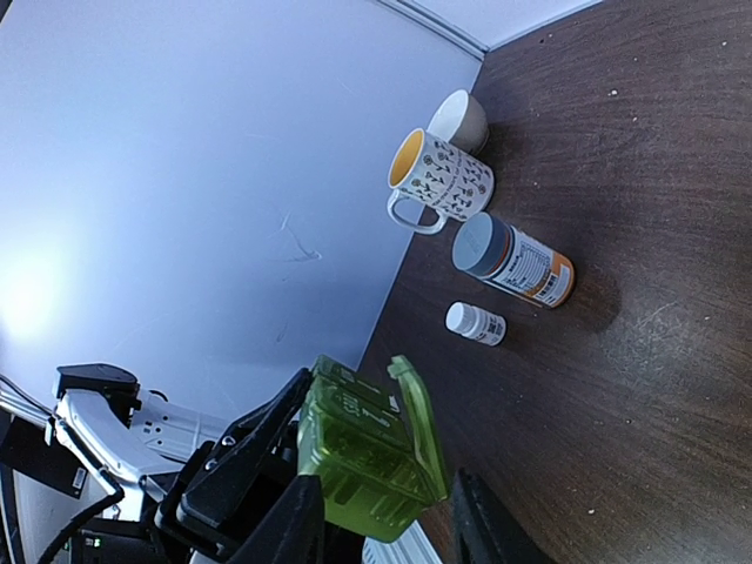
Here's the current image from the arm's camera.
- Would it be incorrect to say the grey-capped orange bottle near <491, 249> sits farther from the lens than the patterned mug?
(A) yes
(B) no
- A
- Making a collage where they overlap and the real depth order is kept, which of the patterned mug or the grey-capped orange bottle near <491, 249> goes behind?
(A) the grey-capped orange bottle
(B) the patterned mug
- B
